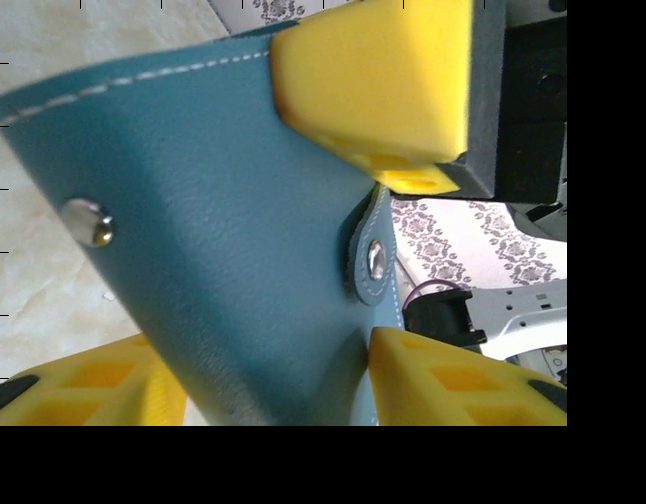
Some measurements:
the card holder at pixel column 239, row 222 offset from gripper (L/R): Left by 7 mm.
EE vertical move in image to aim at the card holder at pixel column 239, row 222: Up.
